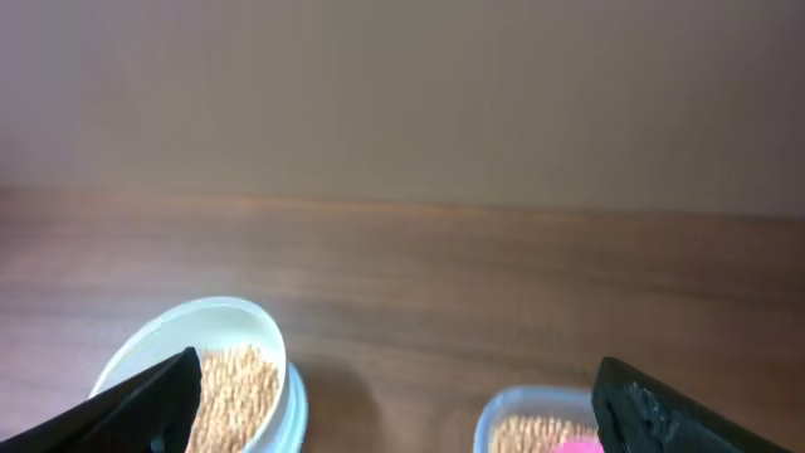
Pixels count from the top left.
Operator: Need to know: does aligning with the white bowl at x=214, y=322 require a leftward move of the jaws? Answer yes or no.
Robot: Yes
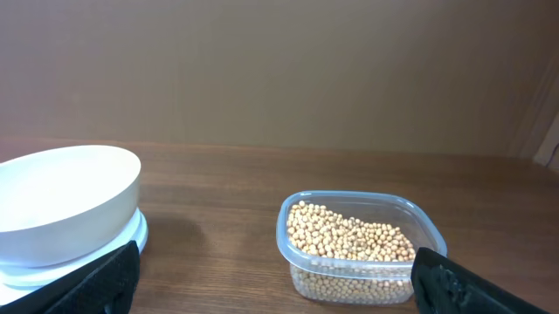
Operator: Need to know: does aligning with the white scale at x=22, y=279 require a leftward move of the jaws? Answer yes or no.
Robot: Yes
